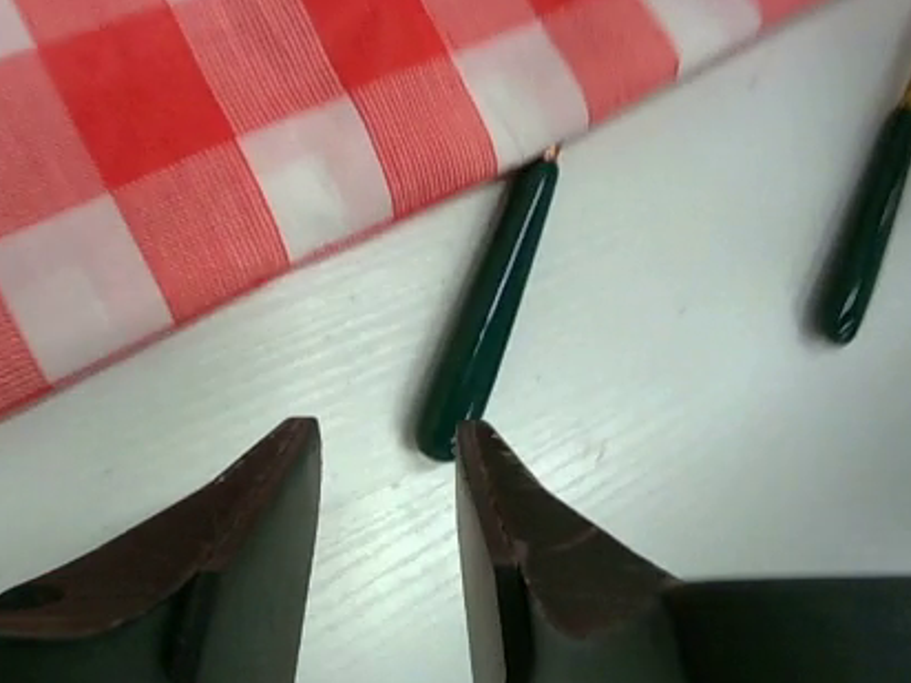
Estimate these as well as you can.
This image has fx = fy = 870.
Which side of the fingers is the green handle near (x=489, y=310) on, and how far over? Answer: I'd say 0.8 inches to the right.
